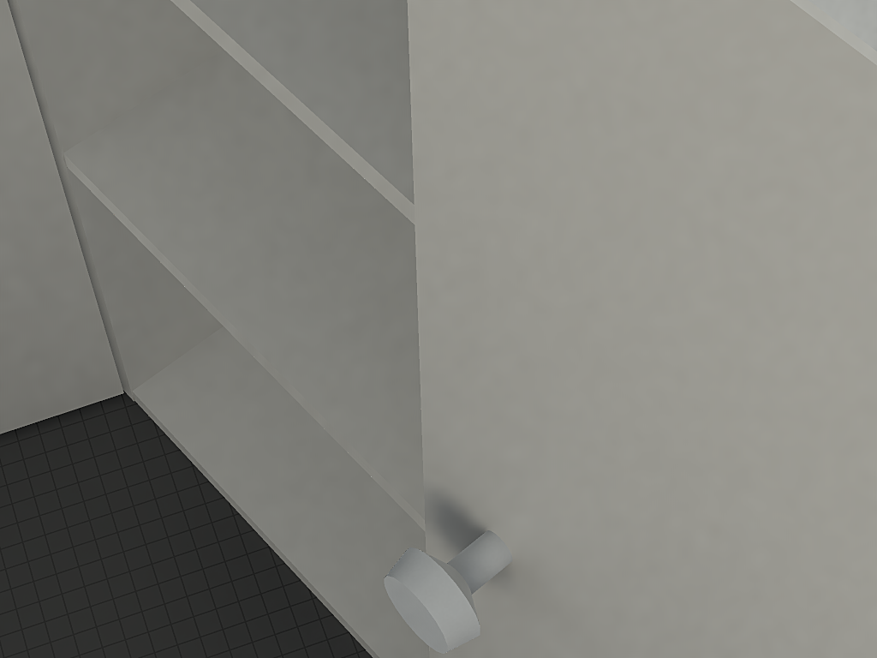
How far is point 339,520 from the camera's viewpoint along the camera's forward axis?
0.73 m

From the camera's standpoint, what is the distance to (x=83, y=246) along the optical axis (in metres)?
0.69

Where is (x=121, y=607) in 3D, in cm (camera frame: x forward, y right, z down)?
(72.3, -12.3, 10.8)

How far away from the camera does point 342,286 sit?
60.2cm

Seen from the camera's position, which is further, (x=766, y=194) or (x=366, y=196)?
(x=366, y=196)

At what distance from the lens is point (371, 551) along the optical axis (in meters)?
0.73

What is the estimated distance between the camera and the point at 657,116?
289 millimetres

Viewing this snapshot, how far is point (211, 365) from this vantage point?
0.77 meters

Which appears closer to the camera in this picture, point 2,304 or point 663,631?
point 663,631

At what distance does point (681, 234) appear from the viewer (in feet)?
1.00

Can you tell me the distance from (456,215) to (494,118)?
41 millimetres

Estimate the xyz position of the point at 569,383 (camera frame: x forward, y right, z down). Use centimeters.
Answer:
(37.5, 2.6, 1.1)

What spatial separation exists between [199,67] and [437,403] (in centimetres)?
25.1

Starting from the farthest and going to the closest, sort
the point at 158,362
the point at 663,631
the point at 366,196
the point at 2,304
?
the point at 158,362
the point at 2,304
the point at 366,196
the point at 663,631

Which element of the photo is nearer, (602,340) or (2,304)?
(602,340)

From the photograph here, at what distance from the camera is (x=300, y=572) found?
722mm

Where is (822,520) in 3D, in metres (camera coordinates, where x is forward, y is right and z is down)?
(0.325, 0.067, 0.033)

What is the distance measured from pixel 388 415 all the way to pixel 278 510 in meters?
0.17

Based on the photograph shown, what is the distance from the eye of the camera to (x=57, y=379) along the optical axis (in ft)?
2.44

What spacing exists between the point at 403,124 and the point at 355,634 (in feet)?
1.05

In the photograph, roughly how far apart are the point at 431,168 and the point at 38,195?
317mm

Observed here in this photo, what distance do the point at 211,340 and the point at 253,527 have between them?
0.285ft

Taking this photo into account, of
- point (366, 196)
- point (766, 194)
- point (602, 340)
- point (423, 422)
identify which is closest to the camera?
point (766, 194)
